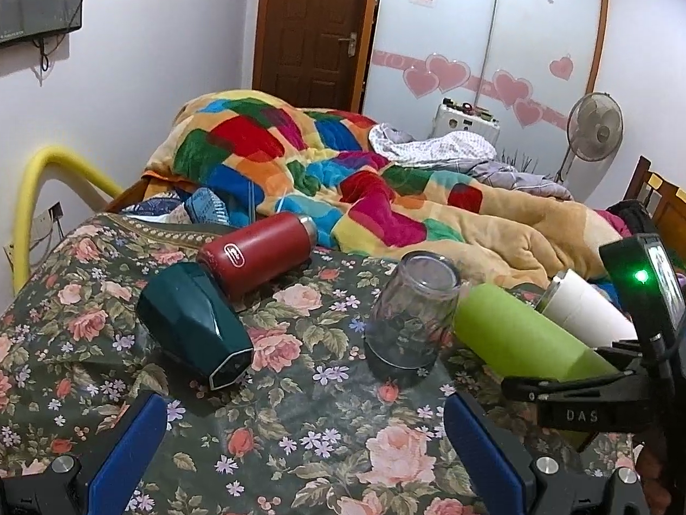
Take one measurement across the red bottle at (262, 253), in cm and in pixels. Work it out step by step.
Real size ≈ 5.6 cm
Edges: (247, 226), (275, 276)
Size in pixels = sqrt((275 - 247)^2 + (276 - 226)^2) = 57 px
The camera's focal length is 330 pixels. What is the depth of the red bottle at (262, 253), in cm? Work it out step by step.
Distance = focal length * real size / size in pixels = 330 * 5.6 / 57 = 32.4 cm
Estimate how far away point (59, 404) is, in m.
0.254
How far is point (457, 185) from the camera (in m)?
0.712
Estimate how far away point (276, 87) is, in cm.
231.1
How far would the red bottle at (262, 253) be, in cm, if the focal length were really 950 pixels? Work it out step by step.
Distance = focal length * real size / size in pixels = 950 * 5.6 / 57 = 93.3 cm
